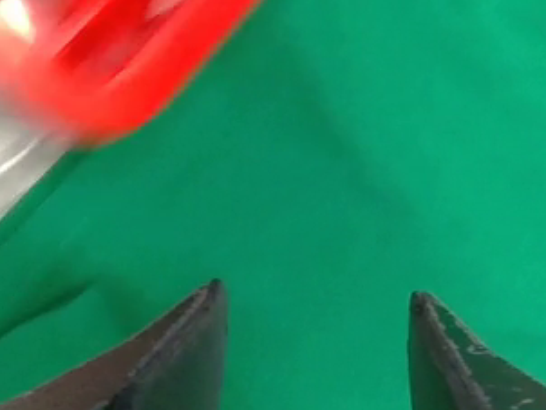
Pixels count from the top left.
From where this photo was taken, how far away is the surface at (223, 24), in centimeters? Leave out the unit. Answer: 18.0
From where this photo was taken, how far away is the surface at (192, 270), in centimeters? Leave out the unit. Answer: 26.6
From where this photo was taken, how far away is the surface at (317, 132), in centimeters? Leave out the unit. Answer: 28.1
From where this photo was taken, how far away is the surface at (393, 295), in centimeters? Leave out the unit. Answer: 30.6
From where this photo was taken, how far away is the surface at (279, 85), in centimeters? Leave out the unit. Answer: 27.2
From where this photo was taken, how far away is the surface at (442, 360), in centimeters? Leave out the unit. Answer: 10.2
